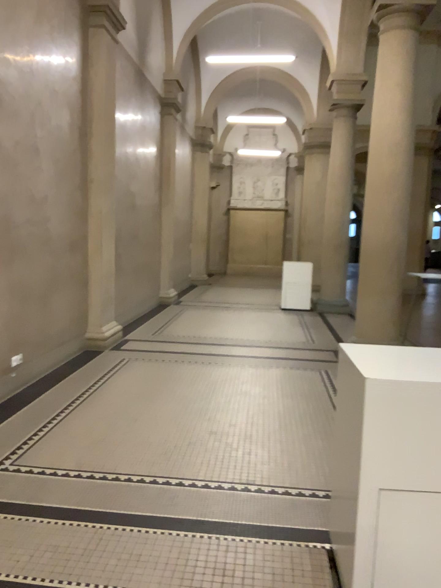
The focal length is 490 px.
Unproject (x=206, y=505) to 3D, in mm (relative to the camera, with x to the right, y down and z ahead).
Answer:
(-81, 1173, 2705)

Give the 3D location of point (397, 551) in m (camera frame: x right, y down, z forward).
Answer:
(0.67, 0.98, 1.87)

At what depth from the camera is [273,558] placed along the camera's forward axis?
2.29 metres

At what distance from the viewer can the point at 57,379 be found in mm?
4832

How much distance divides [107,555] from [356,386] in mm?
1386

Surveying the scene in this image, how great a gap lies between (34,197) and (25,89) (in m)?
0.95

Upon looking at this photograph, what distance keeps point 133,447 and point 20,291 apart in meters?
2.01

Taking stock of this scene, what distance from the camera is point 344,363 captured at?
7.00 ft

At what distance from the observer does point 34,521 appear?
98.9 inches

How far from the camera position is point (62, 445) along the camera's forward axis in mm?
3412

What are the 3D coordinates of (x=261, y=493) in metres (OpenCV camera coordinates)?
(0.23, 1.17, 2.85)

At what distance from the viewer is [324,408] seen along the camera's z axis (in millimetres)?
4273

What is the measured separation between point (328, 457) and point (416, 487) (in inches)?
49.4

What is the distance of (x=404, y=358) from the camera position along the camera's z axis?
206 cm

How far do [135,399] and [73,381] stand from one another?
80 centimetres

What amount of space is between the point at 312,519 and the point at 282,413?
1572mm

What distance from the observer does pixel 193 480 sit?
298cm

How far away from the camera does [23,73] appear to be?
4.35 m
